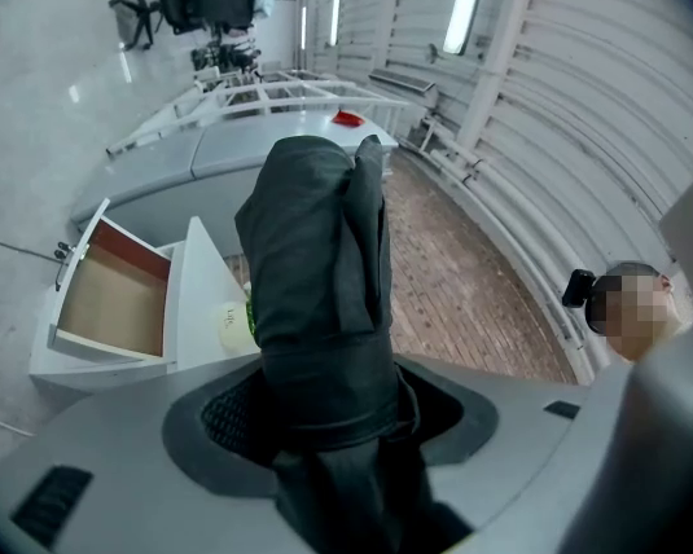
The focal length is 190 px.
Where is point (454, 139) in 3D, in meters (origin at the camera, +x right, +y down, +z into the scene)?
(1.041, -1.268, 1.470)

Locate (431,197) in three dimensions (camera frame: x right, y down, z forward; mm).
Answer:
(766, -691, 1583)

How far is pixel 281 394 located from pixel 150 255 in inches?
23.15

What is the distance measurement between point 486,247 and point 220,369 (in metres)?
1.733

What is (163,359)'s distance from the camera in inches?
11.00

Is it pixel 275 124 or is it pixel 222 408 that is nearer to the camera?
pixel 222 408

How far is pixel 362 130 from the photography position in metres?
0.757

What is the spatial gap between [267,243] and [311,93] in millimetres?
1834

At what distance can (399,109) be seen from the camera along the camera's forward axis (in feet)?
3.526

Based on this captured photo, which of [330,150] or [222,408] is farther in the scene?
[330,150]

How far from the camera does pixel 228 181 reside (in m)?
0.610

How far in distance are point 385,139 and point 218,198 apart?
2.489ft

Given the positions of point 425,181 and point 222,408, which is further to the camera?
point 425,181

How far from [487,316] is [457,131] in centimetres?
181.4

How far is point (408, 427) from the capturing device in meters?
0.082

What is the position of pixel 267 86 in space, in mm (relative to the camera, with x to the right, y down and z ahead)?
(-680, -1696, 1187)

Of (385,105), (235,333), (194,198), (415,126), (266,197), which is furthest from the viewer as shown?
(415,126)

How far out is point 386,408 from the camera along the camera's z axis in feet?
0.278

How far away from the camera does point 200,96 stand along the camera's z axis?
1015 mm

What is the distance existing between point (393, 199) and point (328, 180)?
1.550m

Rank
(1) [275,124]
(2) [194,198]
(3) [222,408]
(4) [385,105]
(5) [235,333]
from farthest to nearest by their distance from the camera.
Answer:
(4) [385,105]
(1) [275,124]
(2) [194,198]
(5) [235,333]
(3) [222,408]

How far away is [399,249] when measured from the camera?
1.226 meters

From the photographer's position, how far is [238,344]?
440 millimetres
